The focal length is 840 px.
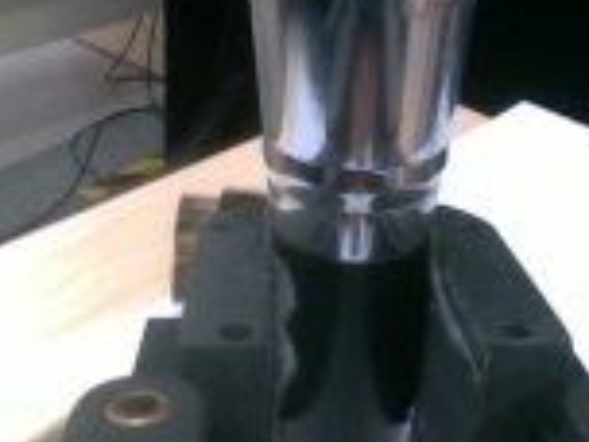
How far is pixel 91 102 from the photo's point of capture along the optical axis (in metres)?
1.920

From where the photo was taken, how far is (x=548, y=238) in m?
0.433

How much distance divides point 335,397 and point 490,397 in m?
0.021

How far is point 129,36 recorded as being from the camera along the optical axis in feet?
6.531

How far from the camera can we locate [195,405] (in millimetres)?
68

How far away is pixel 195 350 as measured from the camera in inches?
2.82

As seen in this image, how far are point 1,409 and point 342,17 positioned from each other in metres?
0.265

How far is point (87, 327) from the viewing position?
0.367m

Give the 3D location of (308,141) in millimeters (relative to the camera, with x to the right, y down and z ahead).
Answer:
(1, -7, 75)

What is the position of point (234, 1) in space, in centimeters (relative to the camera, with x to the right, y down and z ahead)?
(-10.1, -36.2, 138.7)

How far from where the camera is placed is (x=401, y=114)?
74 mm

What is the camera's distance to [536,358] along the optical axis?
2.77 inches

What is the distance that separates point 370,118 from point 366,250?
13 mm

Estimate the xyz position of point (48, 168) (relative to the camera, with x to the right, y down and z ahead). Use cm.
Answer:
(-50.5, -10.7, 170.2)

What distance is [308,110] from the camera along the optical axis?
74mm

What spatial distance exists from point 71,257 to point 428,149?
355mm
